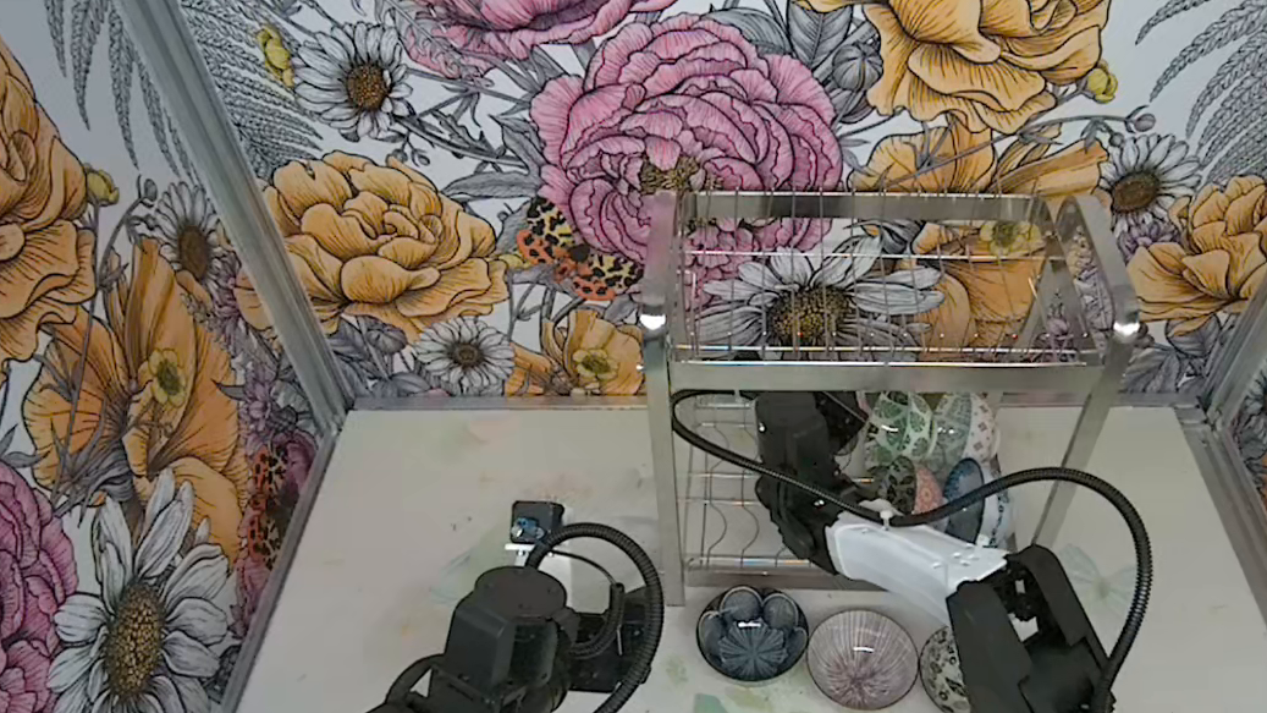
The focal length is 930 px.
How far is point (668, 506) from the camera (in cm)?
90.9
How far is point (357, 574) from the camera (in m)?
1.06
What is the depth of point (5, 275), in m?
0.70
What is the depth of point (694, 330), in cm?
114.8
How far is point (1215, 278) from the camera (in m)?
1.13
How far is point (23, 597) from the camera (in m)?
0.72
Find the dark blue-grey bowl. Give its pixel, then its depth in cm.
(748, 632), 99.4 cm
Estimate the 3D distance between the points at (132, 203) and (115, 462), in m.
0.24
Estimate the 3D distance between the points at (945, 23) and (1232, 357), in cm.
60.5
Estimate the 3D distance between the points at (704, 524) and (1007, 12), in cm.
61.1
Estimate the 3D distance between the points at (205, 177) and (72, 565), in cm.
42.6
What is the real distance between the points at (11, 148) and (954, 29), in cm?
81.2
